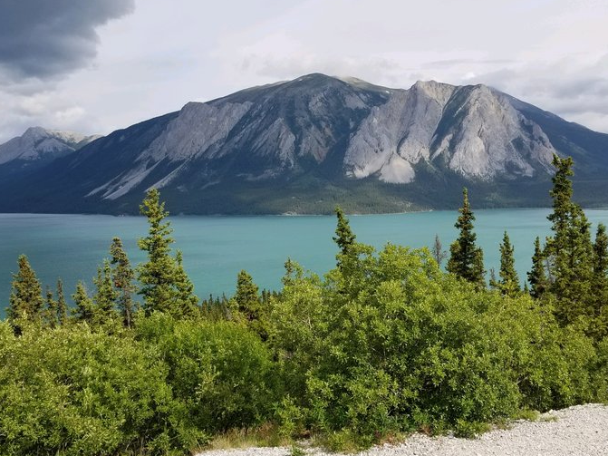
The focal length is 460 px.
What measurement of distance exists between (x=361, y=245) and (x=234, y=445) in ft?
41.1

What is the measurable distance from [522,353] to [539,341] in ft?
16.5

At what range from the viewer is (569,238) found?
4137 centimetres

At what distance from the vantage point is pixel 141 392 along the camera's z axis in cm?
2073

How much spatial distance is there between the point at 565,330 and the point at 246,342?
22432mm

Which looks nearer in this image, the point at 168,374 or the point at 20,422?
the point at 20,422

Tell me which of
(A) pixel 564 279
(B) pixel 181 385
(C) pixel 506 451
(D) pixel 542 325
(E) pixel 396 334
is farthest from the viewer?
(A) pixel 564 279

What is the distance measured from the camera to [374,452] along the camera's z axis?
16.5m

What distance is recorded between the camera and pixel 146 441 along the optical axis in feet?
73.0

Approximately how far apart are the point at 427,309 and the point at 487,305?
7.33 metres

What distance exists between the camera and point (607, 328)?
3893 centimetres

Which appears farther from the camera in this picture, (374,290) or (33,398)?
(374,290)

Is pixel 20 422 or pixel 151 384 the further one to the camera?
pixel 151 384

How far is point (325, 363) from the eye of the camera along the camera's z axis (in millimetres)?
19857

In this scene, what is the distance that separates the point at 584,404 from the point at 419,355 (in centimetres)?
936

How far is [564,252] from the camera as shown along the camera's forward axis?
40121mm

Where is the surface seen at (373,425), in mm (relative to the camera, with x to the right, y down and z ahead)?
(2661, 7534, 17459)

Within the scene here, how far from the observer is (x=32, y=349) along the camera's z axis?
19505 millimetres

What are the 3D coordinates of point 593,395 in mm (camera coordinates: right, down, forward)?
(15754, 9129, 24703)

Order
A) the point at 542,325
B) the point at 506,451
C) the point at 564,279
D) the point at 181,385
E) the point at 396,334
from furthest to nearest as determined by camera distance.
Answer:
the point at 564,279 > the point at 542,325 > the point at 181,385 > the point at 396,334 > the point at 506,451

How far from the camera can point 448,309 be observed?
19606 millimetres

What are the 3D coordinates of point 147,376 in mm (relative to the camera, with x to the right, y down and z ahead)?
(-7141, 6805, 21196)

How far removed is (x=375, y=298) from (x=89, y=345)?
12989 mm
